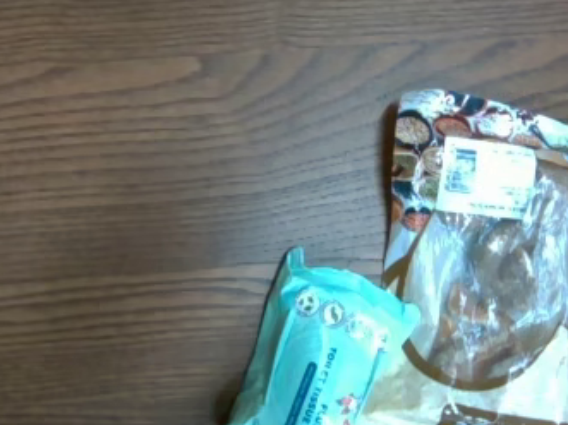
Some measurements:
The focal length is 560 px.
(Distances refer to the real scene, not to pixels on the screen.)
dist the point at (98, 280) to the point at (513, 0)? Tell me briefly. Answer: Straight line: 29.5 cm.
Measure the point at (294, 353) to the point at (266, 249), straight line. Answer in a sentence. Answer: They're about 6.2 cm apart.
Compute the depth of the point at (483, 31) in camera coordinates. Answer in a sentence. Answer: That's 33.9 cm.
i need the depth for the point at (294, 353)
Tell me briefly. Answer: Maybe 29.0 cm.
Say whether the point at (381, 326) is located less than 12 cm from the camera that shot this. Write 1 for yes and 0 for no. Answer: 0
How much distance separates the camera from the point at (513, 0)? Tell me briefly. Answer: Depth: 34.2 cm.
